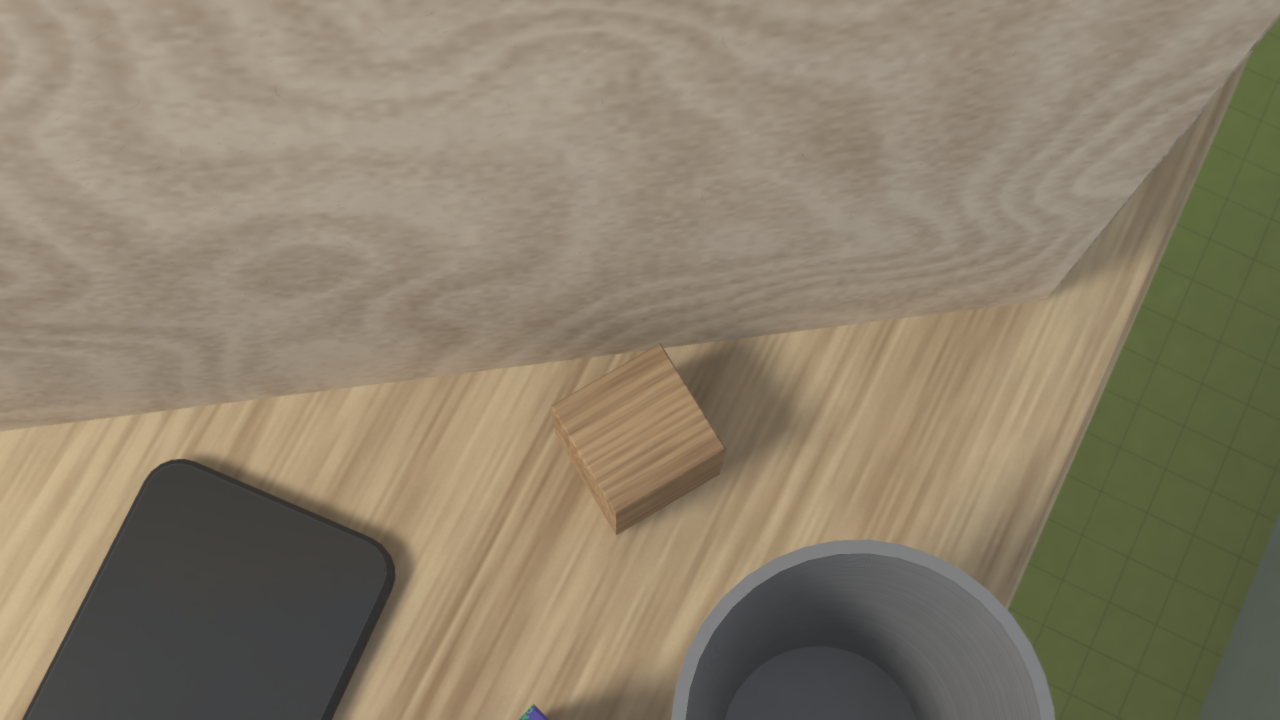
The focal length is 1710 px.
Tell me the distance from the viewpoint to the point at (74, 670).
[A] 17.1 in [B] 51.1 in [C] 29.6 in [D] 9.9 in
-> A
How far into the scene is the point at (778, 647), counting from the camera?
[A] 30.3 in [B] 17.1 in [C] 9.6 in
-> B
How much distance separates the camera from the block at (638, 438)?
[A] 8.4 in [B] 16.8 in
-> B
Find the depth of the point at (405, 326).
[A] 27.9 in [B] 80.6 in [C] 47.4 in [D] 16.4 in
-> D
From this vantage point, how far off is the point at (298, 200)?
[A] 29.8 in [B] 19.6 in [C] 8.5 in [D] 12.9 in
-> D
